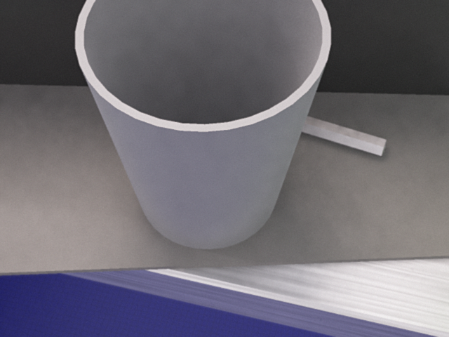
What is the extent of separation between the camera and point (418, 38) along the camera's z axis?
0.372 meters

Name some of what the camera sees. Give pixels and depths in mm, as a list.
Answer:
- cup [204,86]: 363 mm

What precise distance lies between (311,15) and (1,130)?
6.83 inches

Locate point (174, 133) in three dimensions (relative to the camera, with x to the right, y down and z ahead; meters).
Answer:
(-0.017, -0.011, 0.265)

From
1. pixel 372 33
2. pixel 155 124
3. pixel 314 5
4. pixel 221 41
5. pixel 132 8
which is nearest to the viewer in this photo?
pixel 155 124

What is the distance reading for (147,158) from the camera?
289mm

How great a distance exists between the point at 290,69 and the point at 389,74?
0.282 ft

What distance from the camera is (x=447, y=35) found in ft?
1.213

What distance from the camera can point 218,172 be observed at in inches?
11.36

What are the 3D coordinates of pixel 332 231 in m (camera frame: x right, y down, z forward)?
(0.049, 0.028, 0.360)

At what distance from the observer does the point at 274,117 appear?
0.876 ft

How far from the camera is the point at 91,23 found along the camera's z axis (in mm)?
295

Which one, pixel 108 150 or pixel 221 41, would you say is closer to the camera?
pixel 221 41

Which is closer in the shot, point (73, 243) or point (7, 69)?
point (73, 243)

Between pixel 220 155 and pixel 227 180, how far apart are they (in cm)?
2.1

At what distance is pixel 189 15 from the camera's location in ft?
1.095

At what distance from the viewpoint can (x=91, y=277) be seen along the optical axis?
0.375 meters

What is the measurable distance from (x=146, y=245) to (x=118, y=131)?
8.4 centimetres
